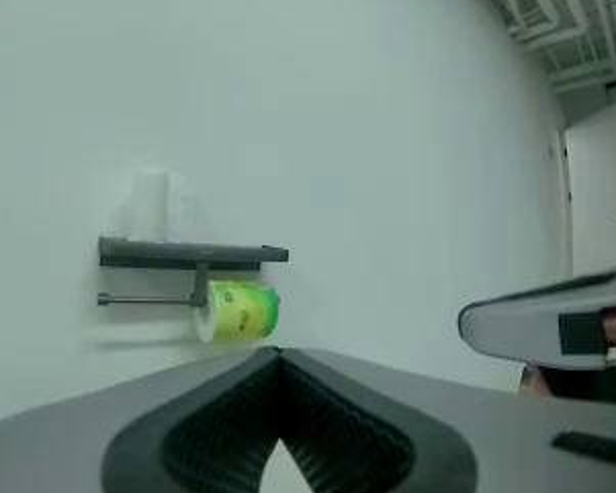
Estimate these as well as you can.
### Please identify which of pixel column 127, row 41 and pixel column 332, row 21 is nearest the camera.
pixel column 127, row 41

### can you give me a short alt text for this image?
a gripper's view of a pale wall with a dark shelf and a roll in green and yellow packaging hanging below it.

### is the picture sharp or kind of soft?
it's kind of soft and a bit blurry overall.

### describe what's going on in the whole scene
a gripper is facing a plain pale wall with a dark wall-mounted shelf that has a white object standing on it. under the shelf there are bars, and a roll in bright green and yellow wrapping is on the right side. pipes show up near the ceiling at the top right, and a grey and black device sticks in from the right edge.

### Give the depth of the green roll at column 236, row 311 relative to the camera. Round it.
approx. 43 cm

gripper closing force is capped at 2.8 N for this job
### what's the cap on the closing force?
2.8 N

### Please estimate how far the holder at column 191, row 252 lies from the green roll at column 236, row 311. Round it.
approx. 11 cm

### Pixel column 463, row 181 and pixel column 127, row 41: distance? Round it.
approx. 107 cm

